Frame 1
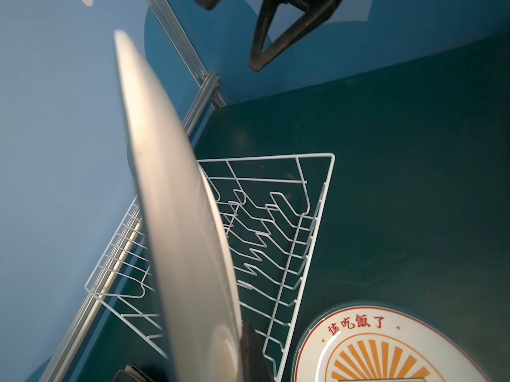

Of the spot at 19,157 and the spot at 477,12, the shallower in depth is the spot at 19,157.
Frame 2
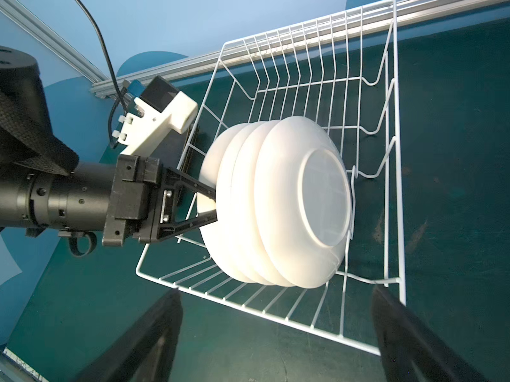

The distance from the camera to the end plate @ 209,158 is 24.9 centimeters.
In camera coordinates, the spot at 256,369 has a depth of 32.0 centimeters.
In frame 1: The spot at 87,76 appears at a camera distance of 45.2 centimeters.
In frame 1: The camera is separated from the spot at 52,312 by 39.0 centimeters.
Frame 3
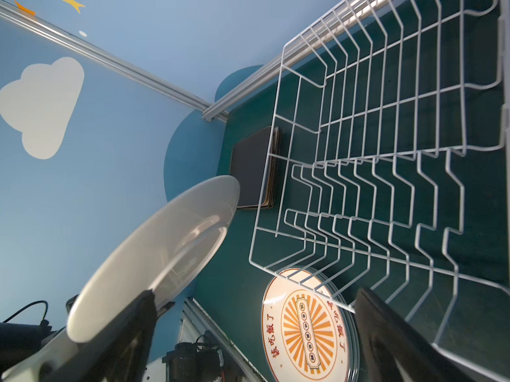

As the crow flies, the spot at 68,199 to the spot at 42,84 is 33.5 centimeters.
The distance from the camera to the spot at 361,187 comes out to 38.3 centimeters.
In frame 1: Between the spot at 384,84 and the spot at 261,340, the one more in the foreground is the spot at 261,340.
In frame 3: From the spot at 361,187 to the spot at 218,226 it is 27.3 centimeters.
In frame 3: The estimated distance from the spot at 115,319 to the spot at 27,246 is 81.6 centimeters.
